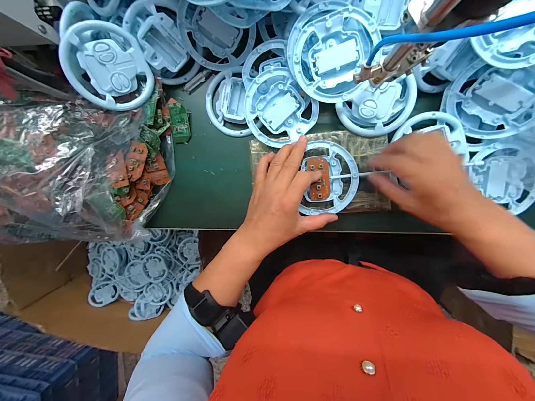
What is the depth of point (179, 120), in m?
0.368
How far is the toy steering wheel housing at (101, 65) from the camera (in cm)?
31.6
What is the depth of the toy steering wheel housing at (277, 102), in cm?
33.1
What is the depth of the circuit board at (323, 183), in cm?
32.7
